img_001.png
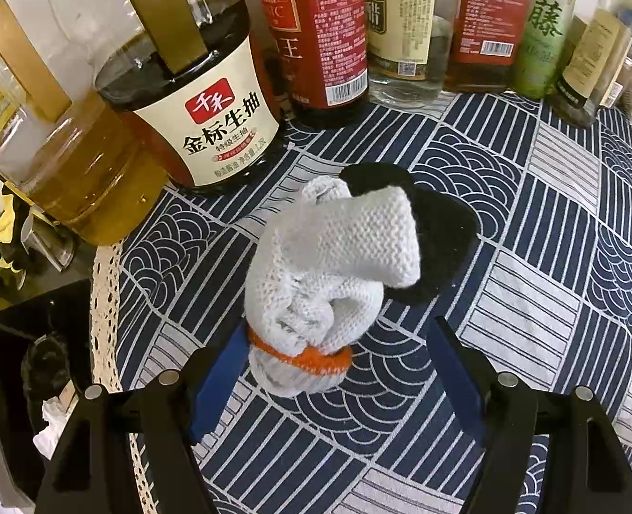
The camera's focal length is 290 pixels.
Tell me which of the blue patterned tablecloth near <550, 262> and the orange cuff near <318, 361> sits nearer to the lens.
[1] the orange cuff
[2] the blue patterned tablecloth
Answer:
[1] the orange cuff
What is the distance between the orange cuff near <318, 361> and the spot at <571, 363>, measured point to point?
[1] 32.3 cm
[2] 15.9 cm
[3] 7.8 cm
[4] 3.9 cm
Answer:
[2] 15.9 cm
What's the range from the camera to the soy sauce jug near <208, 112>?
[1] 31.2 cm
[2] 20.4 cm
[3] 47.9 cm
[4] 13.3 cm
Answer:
[4] 13.3 cm
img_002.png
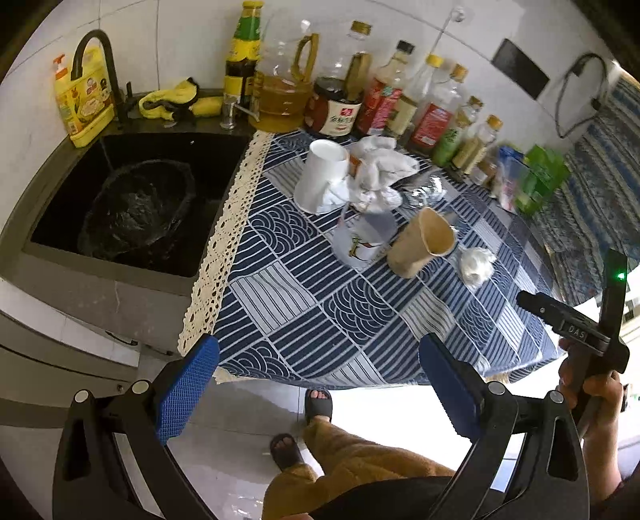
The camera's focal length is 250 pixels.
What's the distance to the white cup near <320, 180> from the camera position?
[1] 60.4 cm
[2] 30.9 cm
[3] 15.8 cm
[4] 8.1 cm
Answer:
[2] 30.9 cm
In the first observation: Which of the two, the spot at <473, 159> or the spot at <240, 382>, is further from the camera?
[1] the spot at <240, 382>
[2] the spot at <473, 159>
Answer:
[2] the spot at <473, 159>
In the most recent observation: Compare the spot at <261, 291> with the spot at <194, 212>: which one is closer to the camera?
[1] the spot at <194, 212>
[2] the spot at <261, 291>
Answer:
[2] the spot at <261, 291>
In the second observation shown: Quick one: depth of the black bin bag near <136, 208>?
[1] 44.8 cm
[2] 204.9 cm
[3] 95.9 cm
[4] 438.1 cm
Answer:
[1] 44.8 cm
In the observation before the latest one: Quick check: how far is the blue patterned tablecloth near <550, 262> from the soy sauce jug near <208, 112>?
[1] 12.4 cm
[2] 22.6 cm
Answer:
[2] 22.6 cm
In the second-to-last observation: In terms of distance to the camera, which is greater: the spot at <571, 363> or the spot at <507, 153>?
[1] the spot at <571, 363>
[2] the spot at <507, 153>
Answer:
[2] the spot at <507, 153>
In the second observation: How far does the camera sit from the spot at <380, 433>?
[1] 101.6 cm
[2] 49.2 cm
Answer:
[1] 101.6 cm
